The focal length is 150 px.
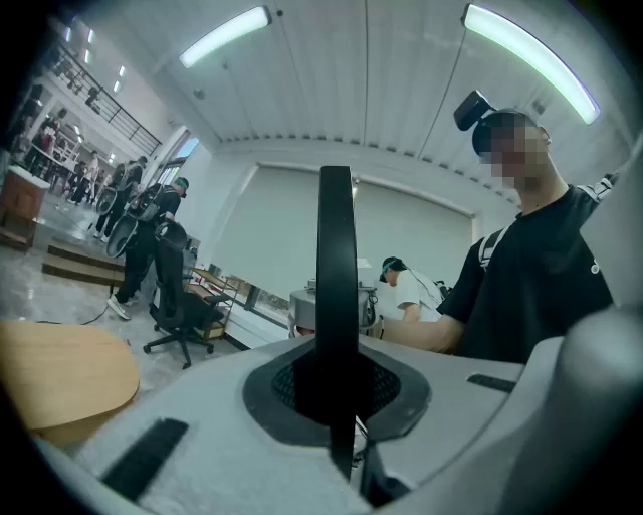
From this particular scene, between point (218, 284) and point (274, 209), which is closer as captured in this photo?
point (218, 284)

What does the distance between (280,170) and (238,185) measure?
2.325 ft

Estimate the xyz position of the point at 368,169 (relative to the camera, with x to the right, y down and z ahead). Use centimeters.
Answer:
(55.4, -115.6, 175.5)

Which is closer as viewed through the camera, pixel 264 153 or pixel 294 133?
pixel 294 133

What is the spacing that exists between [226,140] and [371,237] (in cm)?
315.3

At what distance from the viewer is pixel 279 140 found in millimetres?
1965

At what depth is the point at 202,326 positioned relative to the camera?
99.5 centimetres

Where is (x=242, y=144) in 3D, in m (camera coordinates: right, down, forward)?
(-1.443, -2.013, 2.097)

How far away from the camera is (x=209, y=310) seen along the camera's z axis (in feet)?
3.50

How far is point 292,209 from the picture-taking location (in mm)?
1989

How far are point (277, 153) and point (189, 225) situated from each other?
6.087 feet

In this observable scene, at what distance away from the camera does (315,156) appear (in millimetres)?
1904

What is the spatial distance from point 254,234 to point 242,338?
1.33m

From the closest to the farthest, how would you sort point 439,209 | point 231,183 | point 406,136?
point 406,136
point 439,209
point 231,183

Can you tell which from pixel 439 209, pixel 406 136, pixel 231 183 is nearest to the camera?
pixel 406 136

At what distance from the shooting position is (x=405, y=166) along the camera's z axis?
5.359ft

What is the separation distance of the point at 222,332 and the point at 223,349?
0.784 feet

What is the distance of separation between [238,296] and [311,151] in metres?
2.25

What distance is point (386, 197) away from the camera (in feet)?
6.09

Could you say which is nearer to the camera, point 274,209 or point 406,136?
point 406,136

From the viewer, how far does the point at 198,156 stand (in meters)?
2.32

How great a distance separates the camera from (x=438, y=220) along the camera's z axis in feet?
5.62

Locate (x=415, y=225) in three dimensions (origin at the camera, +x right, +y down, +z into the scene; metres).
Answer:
(1.147, -0.425, 1.748)
